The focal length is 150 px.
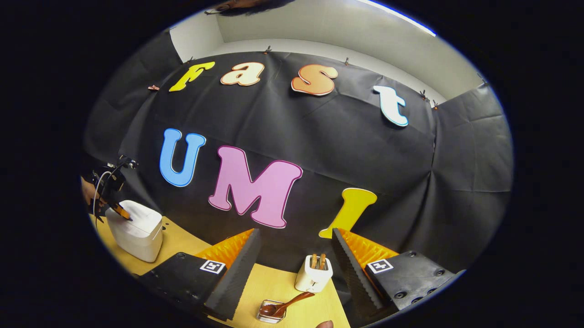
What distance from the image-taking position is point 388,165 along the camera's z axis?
539mm

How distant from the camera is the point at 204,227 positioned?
1.940 feet

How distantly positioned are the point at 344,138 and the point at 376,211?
1.263 ft

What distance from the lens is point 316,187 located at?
0.550 m

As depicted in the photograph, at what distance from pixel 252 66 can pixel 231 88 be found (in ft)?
0.667

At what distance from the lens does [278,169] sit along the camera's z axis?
0.545 metres

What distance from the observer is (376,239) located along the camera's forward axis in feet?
1.773

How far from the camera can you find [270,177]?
0.546 meters

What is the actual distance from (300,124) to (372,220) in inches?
22.61

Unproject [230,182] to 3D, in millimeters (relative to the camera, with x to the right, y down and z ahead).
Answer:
(-256, 66, 550)

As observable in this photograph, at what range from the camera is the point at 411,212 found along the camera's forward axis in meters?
0.515

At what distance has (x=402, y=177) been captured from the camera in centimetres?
53.3

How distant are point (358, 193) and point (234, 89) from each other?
761 millimetres

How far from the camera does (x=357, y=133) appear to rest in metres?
0.550

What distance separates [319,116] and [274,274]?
88.0 centimetres

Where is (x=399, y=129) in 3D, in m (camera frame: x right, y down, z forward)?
(0.512, -0.213, 0.544)

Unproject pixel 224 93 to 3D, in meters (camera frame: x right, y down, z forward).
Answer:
(-0.324, -0.401, 0.547)

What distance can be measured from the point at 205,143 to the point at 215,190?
23.6 centimetres
